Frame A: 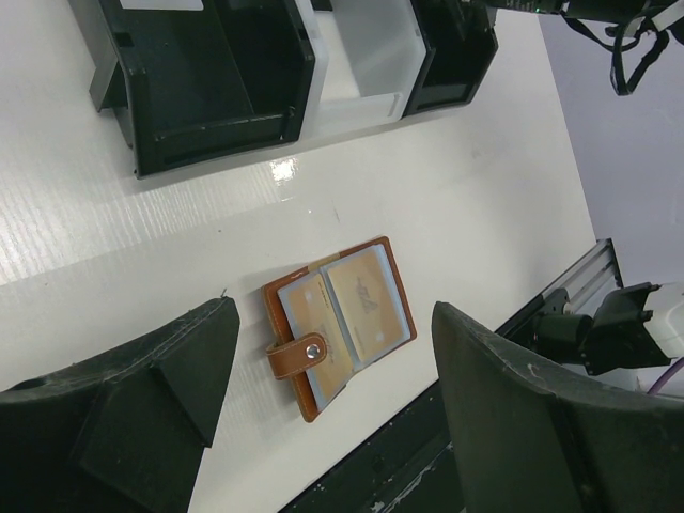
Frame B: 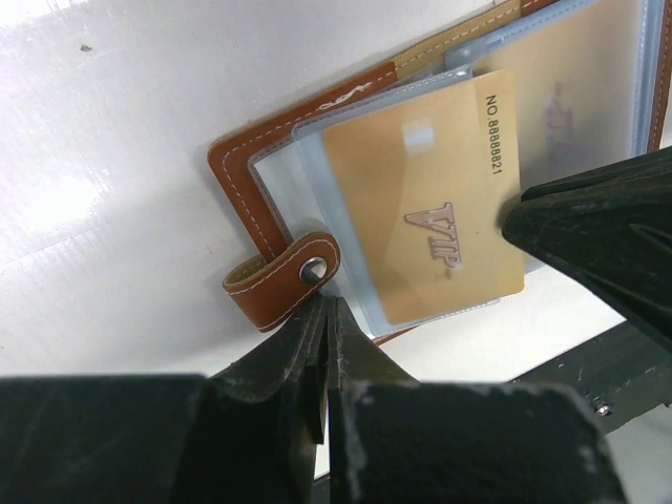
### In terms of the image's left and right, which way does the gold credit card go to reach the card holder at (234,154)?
left

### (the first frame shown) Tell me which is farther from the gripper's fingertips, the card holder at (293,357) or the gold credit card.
the gold credit card

